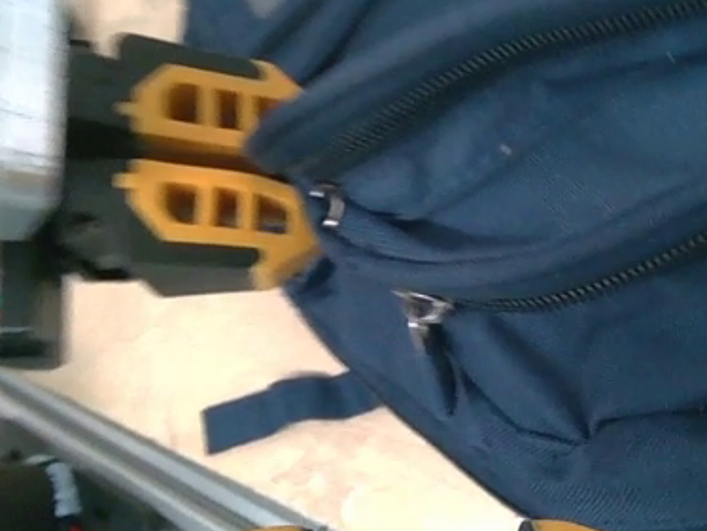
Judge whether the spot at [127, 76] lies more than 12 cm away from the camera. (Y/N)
Y
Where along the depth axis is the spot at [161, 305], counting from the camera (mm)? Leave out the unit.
456
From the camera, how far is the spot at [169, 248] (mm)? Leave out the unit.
174
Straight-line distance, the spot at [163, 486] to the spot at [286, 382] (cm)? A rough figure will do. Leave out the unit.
11
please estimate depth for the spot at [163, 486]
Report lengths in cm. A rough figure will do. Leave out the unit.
42
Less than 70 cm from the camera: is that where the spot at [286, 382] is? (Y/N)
Y
